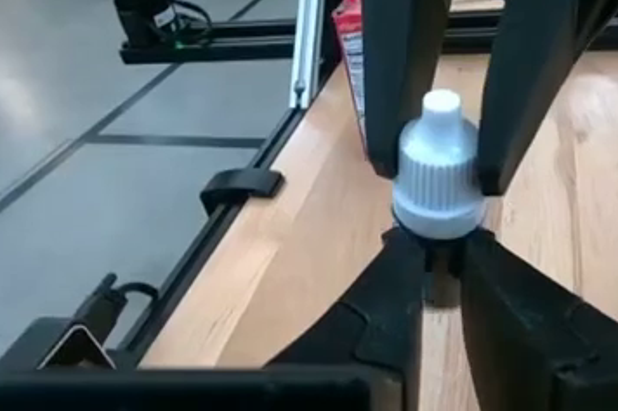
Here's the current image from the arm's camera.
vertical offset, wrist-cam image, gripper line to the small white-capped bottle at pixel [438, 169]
up 2.2 cm
